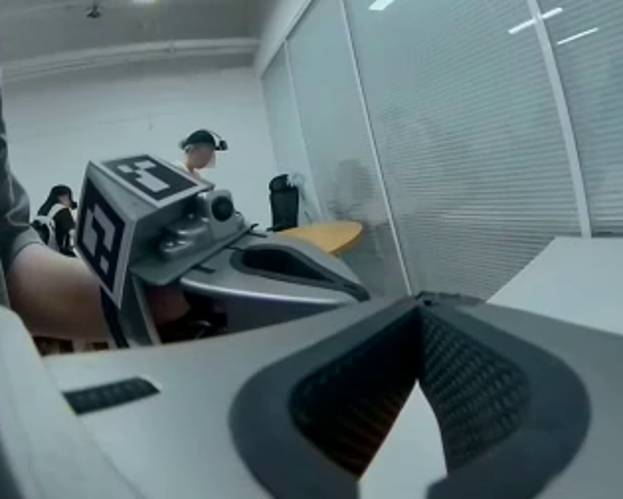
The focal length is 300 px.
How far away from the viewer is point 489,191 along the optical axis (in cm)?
97.6

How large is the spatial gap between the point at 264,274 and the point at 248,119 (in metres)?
3.625

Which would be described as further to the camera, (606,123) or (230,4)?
(230,4)

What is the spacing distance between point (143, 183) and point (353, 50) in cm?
166.6

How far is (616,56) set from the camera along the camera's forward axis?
0.378 m

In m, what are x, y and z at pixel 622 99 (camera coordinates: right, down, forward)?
(0.785, -0.330, 0.421)

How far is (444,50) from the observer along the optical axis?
89.1 cm

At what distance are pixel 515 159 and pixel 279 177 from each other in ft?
8.704

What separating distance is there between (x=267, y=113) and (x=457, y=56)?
2.831 meters

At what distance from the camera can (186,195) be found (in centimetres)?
21.1

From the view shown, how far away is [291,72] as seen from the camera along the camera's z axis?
235.7 centimetres

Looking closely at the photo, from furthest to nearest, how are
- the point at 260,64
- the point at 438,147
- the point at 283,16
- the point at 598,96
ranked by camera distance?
the point at 260,64
the point at 283,16
the point at 438,147
the point at 598,96

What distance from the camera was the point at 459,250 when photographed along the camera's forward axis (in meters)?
1.267

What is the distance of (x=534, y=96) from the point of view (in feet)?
2.119

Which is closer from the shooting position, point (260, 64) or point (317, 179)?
point (317, 179)

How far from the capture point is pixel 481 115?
86.6cm

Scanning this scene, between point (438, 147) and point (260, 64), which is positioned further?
point (260, 64)

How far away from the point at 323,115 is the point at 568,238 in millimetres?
1796

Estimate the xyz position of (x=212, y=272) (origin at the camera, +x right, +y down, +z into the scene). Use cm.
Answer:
(-5.8, 1.5, 19.1)

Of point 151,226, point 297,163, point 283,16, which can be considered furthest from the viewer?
point 297,163

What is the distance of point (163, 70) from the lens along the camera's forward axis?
3148mm

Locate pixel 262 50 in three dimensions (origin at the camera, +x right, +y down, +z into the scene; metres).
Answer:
(-0.690, -2.116, 2.938)

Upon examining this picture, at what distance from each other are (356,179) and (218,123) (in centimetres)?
223.9
